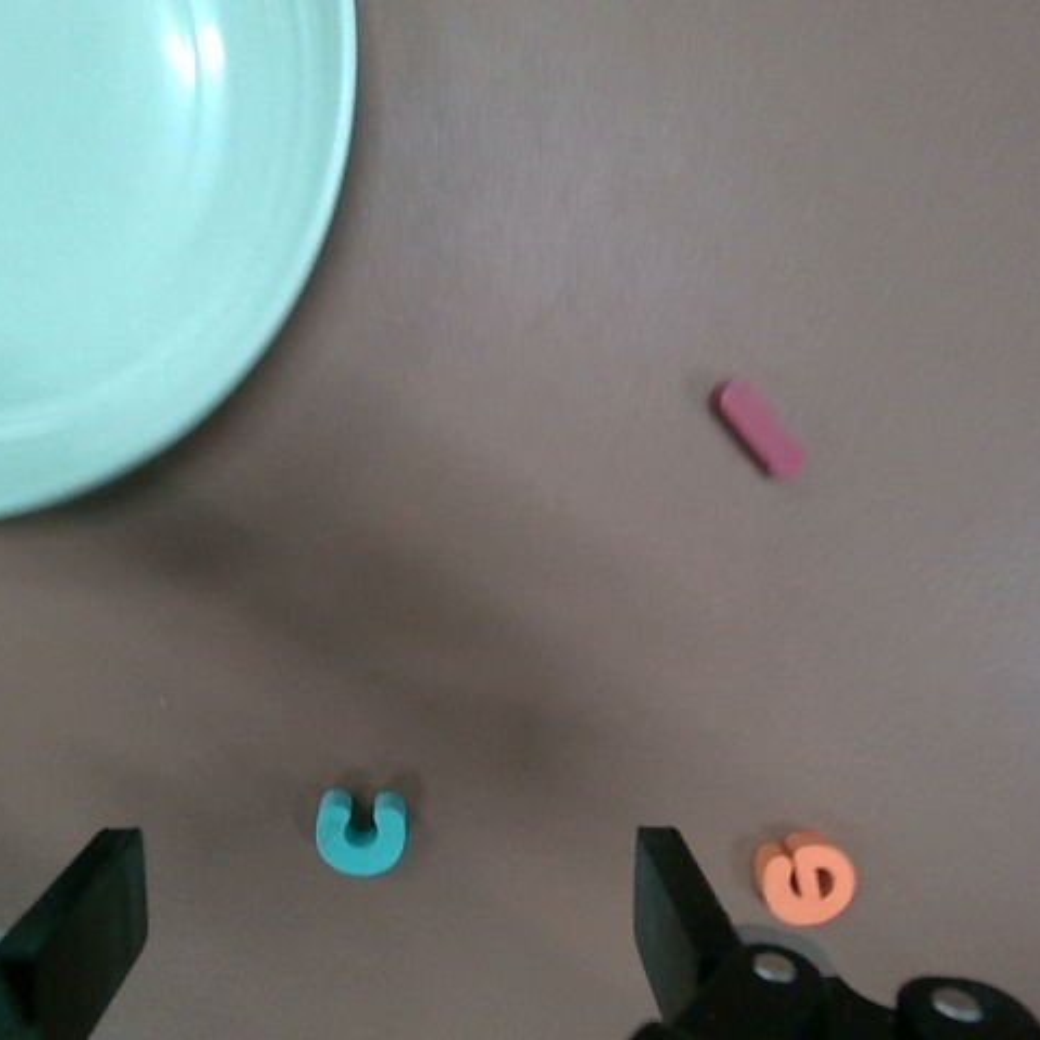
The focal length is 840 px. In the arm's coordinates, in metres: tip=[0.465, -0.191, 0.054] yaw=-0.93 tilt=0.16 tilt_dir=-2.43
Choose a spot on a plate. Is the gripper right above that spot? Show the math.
Plate: at (35, 217)
Where the gripper would land: (403, 702)
Offset right in the picture ≈ -0.082 m
Offset up in the picture ≈ 0.126 m
Picture right, in the arm's axes = (cos(yaw), sin(yaw)) = (cos(-0.93), sin(-0.93)) = (0.598, -0.802)
Picture up, in the arm's axes = (-sin(yaw), cos(yaw)) = (0.802, 0.598)
Move = offset right × picture right + offset up × picture up = -0.082 × (0.598, -0.802) + 0.126 × (0.802, 0.598) = (0.052, 0.141) m
New position = tip + move = (0.465, -0.191) + (0.052, 0.141) = (0.517, -0.050) m
Length of the move = √(0.052² + 0.141²) = 0.150 m
Lined up (within 0.02 m)? 0.150 ≥ 0.02, so no
